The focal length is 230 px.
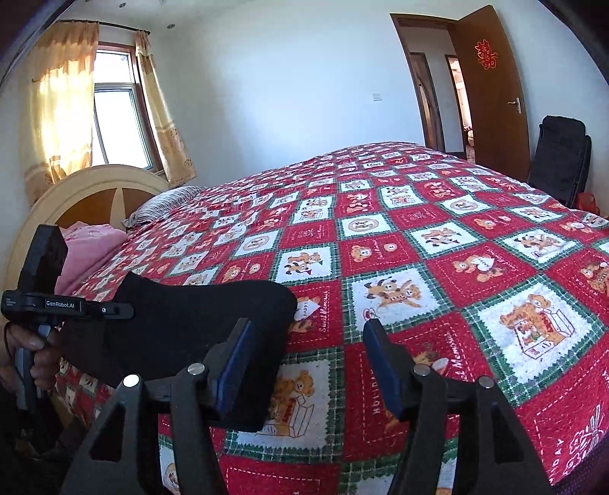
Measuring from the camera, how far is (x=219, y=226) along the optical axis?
624mm

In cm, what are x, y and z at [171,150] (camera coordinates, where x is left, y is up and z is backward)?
(119.9, 98.3, -164.3)

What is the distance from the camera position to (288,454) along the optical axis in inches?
4.41

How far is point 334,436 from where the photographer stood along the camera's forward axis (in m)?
0.113

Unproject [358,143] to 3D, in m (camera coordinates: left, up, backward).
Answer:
(-0.519, 1.194, -2.106)

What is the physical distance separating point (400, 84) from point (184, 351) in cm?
263.2

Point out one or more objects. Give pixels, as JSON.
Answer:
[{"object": "headboard", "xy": [95, 194]}]

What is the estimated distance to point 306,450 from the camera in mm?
111

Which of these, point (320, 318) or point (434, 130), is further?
point (434, 130)

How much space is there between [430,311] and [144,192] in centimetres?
193.0

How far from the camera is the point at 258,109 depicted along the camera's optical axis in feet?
6.549

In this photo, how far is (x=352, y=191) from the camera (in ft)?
1.796

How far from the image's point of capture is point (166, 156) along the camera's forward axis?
1628mm

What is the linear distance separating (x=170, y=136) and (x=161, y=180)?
1.391 feet

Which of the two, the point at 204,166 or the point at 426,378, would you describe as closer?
the point at 426,378

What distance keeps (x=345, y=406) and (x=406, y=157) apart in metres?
0.879

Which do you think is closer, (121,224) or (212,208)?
(212,208)

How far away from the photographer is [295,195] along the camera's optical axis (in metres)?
0.619
